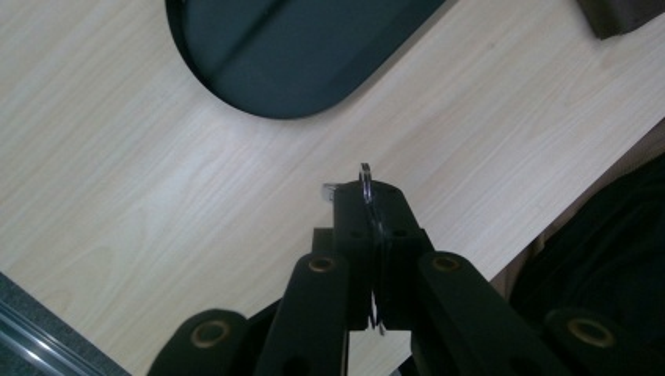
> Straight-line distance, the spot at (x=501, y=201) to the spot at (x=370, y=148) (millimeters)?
approx 122 mm
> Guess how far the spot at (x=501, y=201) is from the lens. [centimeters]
Its depth is about 29.0 cm.
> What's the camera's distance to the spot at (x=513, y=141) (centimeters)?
28.4 cm, roughly.
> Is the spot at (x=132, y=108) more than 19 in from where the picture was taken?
no
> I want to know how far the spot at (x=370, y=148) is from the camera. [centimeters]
Around 27.6 cm.
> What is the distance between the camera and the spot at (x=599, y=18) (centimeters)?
Looks like 26.1 cm.
